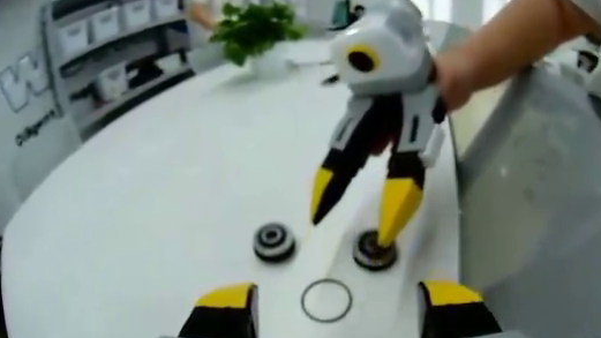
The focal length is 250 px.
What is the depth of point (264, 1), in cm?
276.7
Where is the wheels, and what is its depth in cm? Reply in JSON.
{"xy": [272, 242], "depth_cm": 22.3}
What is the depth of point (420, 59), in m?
0.169
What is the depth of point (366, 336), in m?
0.164
